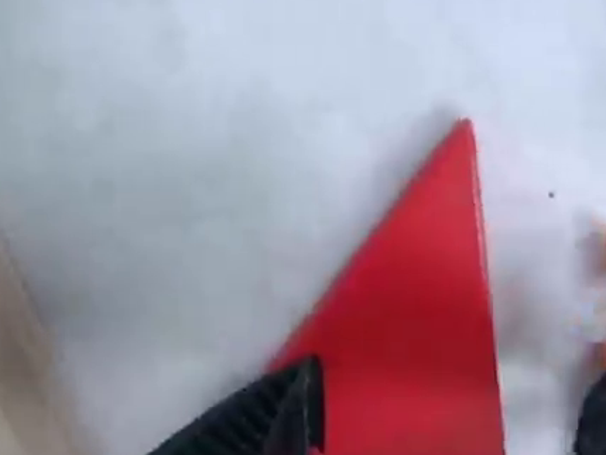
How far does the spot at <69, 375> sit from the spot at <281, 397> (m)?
0.044
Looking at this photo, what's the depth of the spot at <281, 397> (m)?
0.111
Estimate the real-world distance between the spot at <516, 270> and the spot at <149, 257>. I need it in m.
0.065
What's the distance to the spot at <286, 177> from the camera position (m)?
0.106
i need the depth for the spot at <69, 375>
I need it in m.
0.126
